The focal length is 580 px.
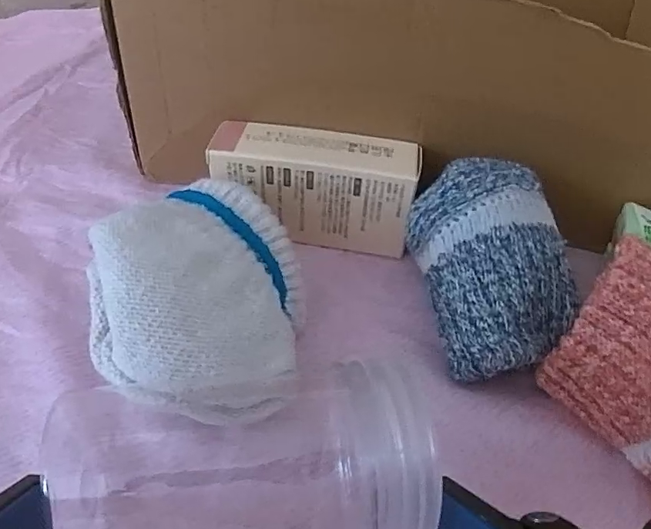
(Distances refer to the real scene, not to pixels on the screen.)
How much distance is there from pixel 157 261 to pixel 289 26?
0.097 metres

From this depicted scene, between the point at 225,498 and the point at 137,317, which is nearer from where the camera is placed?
the point at 225,498

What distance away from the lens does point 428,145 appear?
0.222 metres

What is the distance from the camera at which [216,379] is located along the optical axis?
156 mm

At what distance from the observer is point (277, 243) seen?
0.190 metres

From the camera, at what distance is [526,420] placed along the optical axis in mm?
184

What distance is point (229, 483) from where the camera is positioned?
10.7 cm

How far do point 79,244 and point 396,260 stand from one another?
0.435 feet

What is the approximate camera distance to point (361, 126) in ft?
0.723

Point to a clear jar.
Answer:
(237,471)

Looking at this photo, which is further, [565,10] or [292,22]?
[565,10]

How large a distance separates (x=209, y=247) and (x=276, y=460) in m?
0.080

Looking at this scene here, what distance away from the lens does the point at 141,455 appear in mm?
111

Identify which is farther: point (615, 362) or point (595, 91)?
point (595, 91)

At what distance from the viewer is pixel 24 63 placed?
1.151 feet

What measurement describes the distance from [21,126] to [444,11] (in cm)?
23.7

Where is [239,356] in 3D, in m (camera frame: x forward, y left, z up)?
(0.161, 0.024, -0.026)

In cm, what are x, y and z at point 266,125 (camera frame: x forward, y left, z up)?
(22.3, 2.2, 5.5)
